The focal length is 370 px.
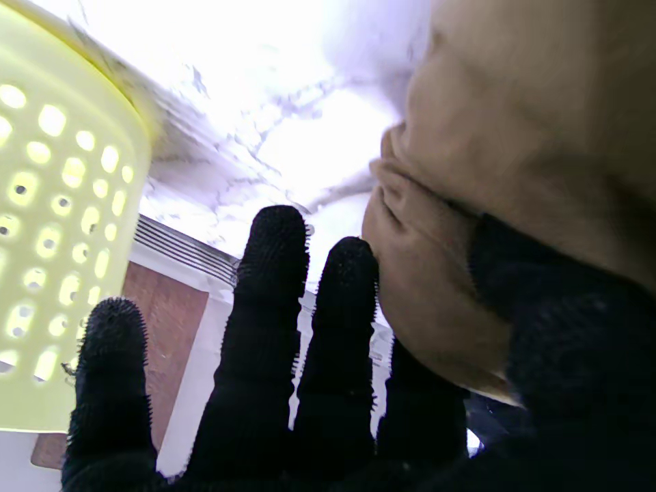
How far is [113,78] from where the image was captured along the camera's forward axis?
0.20m

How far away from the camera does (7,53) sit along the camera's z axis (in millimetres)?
153

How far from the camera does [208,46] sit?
0.17 metres

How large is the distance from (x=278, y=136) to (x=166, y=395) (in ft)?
1.41

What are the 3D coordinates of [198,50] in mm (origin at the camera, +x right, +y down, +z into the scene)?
(-60, -90, 170)

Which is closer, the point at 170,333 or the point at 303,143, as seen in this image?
the point at 303,143

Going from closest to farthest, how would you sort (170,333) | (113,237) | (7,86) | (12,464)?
(7,86)
(113,237)
(12,464)
(170,333)

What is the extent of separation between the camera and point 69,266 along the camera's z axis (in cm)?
16.9

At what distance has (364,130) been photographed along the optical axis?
202 millimetres

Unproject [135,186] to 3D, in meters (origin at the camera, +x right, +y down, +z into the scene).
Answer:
(-0.116, -0.036, 0.220)

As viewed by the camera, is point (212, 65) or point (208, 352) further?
point (208, 352)

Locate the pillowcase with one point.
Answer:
[432,294]

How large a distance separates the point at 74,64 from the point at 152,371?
16.37 inches

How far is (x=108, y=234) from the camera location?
195mm

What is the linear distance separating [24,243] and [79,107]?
0.07 meters

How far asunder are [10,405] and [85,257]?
0.227ft

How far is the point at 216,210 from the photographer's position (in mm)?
371

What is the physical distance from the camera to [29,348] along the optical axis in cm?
15.1
